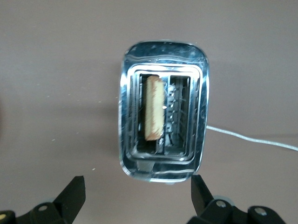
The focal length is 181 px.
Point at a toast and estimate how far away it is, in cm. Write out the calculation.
Position in the image: (153, 108)
Edges: (153, 140), (157, 76)
Span in pixels = √((157 - 153)² + (140 - 76)²) = 64 px
Real span ≈ 10.6 cm
Depth = focal length · real span / span in pixels = 181 · 10.6 / 64 = 30.0 cm
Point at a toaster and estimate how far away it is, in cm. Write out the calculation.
Position in the image: (163, 121)
Edges: (157, 181), (167, 40)
Span in pixels = √((167 - 157)² + (181 - 40)²) = 141 px
Real span ≈ 24.6 cm
Depth = focal length · real span / span in pixels = 181 · 24.6 / 141 = 31.6 cm
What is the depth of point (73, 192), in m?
0.126
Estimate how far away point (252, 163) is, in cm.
49.9
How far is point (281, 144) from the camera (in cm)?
48.8
